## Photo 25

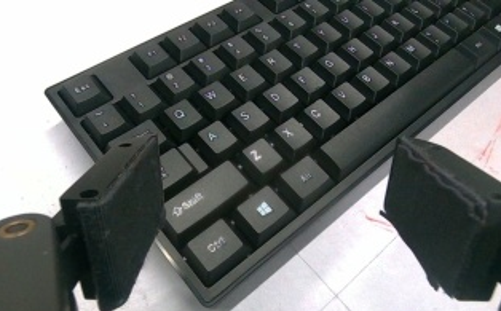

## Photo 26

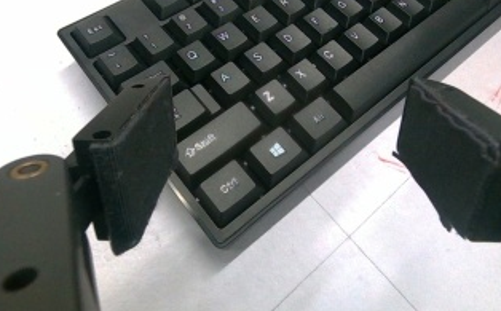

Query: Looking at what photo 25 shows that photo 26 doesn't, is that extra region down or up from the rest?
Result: up
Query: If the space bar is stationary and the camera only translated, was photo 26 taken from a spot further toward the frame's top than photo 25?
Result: no
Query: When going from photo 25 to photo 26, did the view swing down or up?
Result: down
